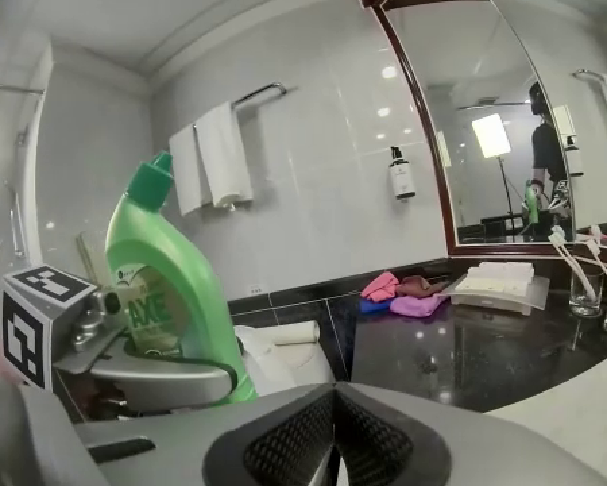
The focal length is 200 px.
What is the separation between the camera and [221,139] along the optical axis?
0.71m

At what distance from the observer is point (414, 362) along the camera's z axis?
30.0cm

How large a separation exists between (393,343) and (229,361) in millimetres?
380

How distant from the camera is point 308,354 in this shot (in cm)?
67.6

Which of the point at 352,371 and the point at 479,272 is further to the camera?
the point at 479,272

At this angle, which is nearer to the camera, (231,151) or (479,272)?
(479,272)

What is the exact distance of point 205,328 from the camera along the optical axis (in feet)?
0.41

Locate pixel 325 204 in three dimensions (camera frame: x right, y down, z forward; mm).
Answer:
(76, -137, 720)

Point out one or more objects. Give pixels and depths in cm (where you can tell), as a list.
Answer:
- bottle (163, 286): 12.8 cm
- mirror (509, 105)

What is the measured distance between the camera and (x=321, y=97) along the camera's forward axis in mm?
694

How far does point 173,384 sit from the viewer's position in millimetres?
99

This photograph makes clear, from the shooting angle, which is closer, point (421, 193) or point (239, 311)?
point (421, 193)

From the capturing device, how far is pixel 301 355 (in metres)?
0.67

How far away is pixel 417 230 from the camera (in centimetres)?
63.1

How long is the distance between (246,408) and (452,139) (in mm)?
814

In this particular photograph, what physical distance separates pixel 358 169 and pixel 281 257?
16.65 inches

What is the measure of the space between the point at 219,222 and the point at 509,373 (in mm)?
991

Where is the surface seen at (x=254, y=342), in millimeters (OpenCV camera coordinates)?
(-165, 310, 602)
